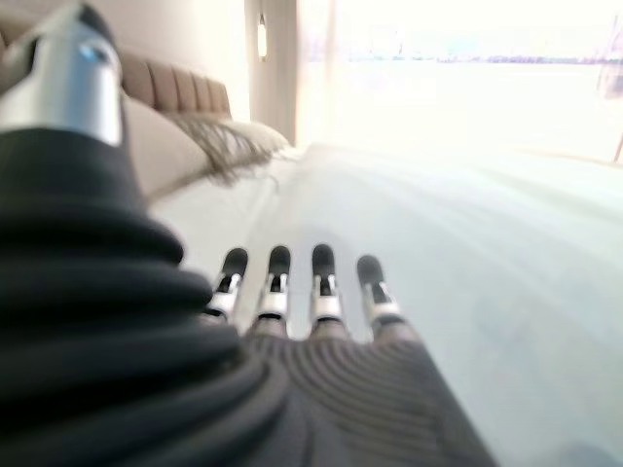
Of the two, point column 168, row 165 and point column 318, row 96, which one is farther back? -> Point column 318, row 96 is deeper.
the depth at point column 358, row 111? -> 306 cm.
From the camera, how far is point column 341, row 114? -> Maybe 308 cm.
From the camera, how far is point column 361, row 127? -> The depth is 315 cm.
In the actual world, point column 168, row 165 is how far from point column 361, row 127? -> Around 290 cm, point to point.
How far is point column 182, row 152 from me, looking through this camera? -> Somewhere near 71 cm.
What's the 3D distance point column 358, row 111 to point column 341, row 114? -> I get 18 cm.
